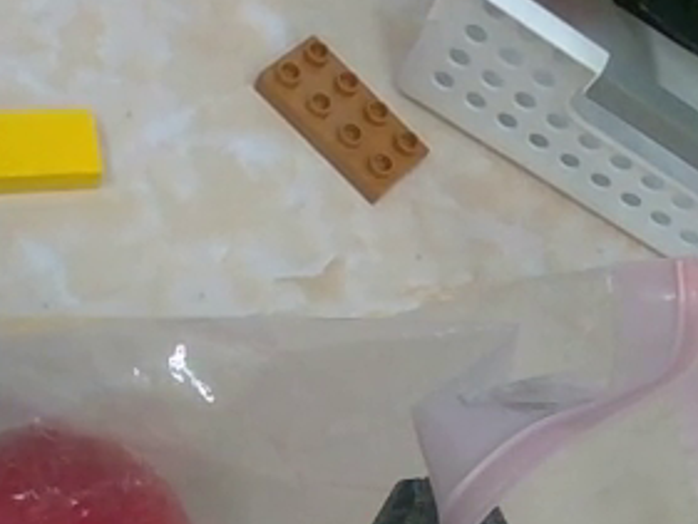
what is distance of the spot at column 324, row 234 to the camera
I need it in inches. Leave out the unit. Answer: 15.9
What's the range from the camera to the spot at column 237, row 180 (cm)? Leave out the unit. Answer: 40.1
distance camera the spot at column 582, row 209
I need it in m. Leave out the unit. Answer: 0.449
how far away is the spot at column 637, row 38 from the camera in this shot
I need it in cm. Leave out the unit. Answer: 49.7
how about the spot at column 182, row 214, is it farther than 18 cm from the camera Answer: yep
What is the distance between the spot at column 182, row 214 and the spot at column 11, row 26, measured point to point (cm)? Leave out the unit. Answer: 9.0
